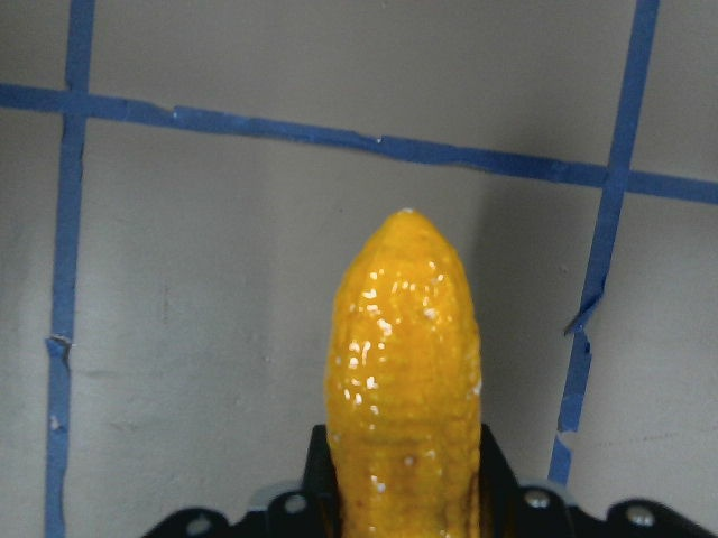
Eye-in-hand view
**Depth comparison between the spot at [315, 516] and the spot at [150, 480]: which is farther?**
the spot at [150, 480]

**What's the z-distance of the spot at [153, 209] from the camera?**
8.8 inches

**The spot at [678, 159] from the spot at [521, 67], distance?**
3.2 inches

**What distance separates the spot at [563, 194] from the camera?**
8.9 inches

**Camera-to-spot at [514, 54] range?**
8.6 inches

